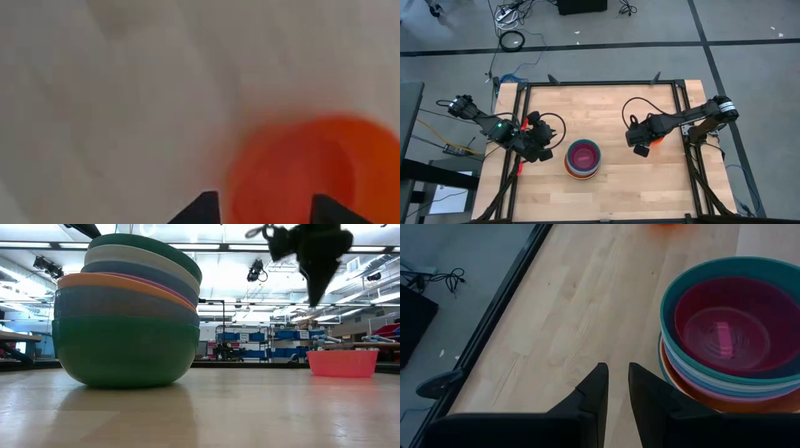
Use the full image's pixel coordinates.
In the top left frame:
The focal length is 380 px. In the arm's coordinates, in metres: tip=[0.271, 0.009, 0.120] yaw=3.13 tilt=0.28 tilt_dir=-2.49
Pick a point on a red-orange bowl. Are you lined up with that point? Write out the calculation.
Red-orange bowl: at (292, 186)
Where the gripper would land: (195, 138)
Error right in the picture: about 0.064 m
Error up in the picture: about -0.034 m
Picture right, in the arm's axes = (cos(yaw), sin(yaw)) = (cos(3.13), sin(3.13)) = (-1.000, 0.012)
Picture up, in the arm's axes = (-sin(yaw), cos(yaw)) = (-0.012, -1.000)
Move = error right * picture right + error up * picture up = 0.064 * (-1.000, 0.012) + (-0.034) * (-0.012, -1.000) = (-0.064, 0.035) m
Target = tip + move = (0.271, 0.009) + (-0.064, 0.035) = (0.207, 0.044) m
Distance to move = sqrt((-0.064)^2 + 0.035^2) = 0.073 m
Lined up (within 0.02 m)? 0.073 >= 0.02, so no
